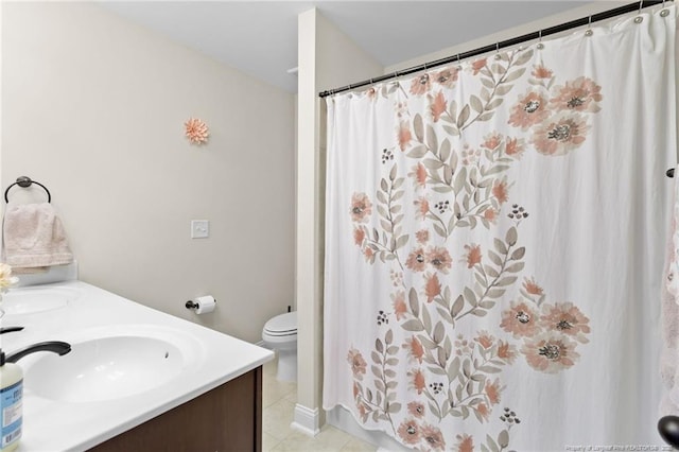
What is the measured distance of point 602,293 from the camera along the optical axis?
1088 mm

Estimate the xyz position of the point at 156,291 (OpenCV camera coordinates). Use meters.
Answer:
(-1.17, 0.42, 1.99)

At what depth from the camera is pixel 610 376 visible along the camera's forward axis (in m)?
1.08

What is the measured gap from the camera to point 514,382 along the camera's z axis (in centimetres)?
124

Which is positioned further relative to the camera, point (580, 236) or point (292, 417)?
point (292, 417)

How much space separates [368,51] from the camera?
221cm

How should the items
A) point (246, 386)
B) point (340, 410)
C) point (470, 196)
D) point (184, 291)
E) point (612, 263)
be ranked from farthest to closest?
point (184, 291) → point (340, 410) → point (470, 196) → point (612, 263) → point (246, 386)

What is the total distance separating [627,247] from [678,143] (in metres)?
0.36

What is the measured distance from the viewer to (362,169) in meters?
1.63

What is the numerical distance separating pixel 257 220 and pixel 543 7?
236cm

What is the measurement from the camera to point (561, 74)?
3.78ft

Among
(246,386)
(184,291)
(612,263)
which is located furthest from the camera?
(184,291)

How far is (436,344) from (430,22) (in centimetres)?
184

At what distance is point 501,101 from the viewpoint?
49.4 inches

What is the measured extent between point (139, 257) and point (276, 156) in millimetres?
1358

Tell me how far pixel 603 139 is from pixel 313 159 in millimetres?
1258

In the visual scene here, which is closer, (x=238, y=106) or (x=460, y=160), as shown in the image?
(x=460, y=160)

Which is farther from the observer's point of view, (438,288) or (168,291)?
(168,291)

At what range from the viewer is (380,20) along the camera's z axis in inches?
73.2

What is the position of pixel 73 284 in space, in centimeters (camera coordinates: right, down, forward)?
(-133, 29, 155)

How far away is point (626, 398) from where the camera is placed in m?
1.07

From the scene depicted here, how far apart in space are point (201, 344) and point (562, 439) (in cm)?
135

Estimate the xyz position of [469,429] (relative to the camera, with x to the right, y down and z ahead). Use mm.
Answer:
(560, 876, 1336)
